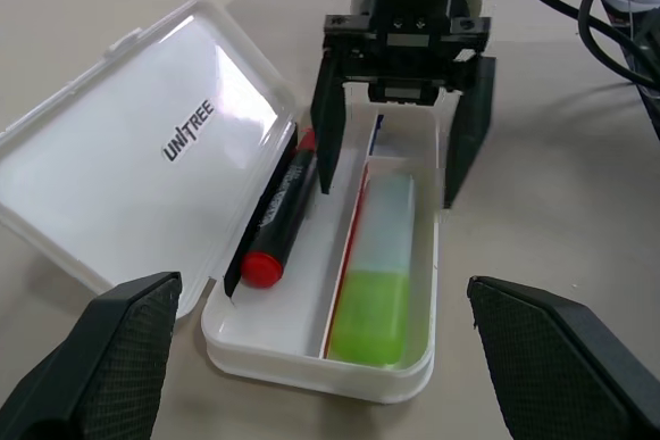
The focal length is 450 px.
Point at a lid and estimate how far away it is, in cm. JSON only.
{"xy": [133, 176], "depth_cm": 18.3}
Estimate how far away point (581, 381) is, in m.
0.065
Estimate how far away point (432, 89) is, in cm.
22.5
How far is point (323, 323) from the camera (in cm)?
19.1
